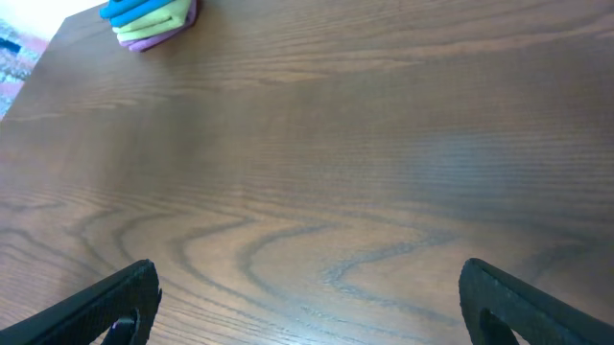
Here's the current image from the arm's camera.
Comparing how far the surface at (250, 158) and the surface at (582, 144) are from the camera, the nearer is the surface at (582, 144).
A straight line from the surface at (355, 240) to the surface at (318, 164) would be 9 cm long.
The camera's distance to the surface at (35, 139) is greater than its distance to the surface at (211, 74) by 16 cm.
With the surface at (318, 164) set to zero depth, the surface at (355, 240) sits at -5 cm.
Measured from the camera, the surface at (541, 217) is 23 cm away.
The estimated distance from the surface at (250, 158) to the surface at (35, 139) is 55 cm.
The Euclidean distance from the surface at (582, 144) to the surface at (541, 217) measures 7 cm.
